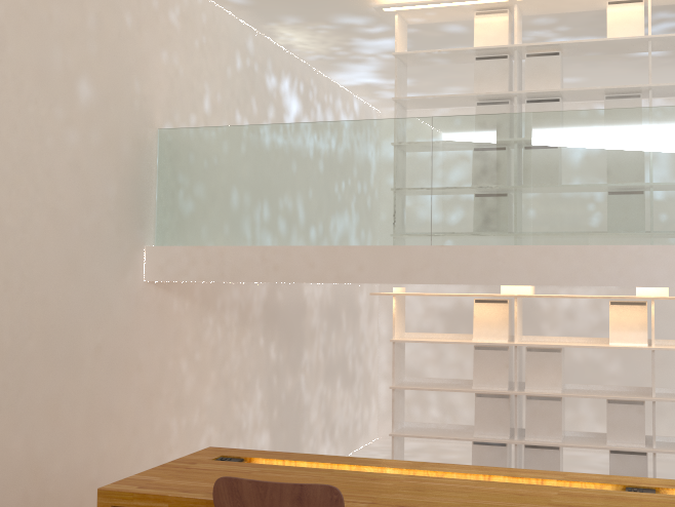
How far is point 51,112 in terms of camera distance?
4.89 m

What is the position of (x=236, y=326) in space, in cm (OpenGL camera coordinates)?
(-78, -57, -709)

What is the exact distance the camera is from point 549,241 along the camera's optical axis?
5.10 metres

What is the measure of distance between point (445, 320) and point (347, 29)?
432cm

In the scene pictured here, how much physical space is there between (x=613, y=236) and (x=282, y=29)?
3560 millimetres

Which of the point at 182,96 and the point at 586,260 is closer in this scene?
the point at 586,260

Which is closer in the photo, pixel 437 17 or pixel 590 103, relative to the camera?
pixel 437 17

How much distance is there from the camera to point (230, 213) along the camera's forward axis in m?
5.74

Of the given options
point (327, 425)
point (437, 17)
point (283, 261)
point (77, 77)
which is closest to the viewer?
point (77, 77)

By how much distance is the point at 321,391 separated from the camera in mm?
8945

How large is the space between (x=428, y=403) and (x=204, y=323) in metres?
4.67

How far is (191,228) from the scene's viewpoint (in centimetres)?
582

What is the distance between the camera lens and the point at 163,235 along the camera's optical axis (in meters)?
5.89

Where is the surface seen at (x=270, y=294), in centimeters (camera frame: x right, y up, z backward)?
(-57, -34, -773)

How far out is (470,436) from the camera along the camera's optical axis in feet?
20.8

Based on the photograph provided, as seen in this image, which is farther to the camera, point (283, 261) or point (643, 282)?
point (283, 261)

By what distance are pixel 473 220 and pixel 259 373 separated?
293 centimetres

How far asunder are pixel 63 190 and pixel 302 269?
143 centimetres

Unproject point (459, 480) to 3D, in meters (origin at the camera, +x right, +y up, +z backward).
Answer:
(0.40, -0.74, -2.97)

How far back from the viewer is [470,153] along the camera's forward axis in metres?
5.26

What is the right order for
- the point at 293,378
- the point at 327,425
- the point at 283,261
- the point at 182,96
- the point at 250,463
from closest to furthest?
the point at 250,463, the point at 283,261, the point at 182,96, the point at 293,378, the point at 327,425

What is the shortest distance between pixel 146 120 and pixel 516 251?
2486 mm

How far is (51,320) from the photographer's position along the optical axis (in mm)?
4909
